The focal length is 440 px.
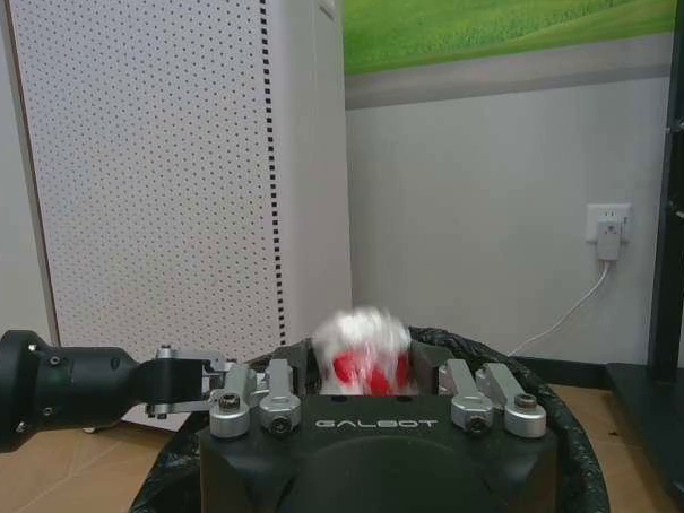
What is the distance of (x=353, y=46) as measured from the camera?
110.2cm

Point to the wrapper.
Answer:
(361, 348)

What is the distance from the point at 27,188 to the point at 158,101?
40.6 cm

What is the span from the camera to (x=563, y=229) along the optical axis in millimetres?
1006

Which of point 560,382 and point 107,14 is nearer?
point 107,14

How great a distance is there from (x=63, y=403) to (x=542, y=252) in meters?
0.991

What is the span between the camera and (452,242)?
3.606ft

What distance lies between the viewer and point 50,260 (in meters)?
0.868

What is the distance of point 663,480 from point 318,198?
2.200 ft

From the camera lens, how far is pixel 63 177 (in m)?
0.817

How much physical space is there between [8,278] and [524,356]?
119.8 centimetres

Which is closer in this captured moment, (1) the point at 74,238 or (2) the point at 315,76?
(2) the point at 315,76

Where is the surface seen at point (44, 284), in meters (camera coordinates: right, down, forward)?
(-0.636, 0.060, 0.936)

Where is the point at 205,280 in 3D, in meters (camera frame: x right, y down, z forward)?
(-0.229, 0.041, 0.739)

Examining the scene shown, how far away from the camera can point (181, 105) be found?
0.698 m

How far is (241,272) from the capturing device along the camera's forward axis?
71.0 cm

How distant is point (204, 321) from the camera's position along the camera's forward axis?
2.474 feet

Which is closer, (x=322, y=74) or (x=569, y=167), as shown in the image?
(x=322, y=74)
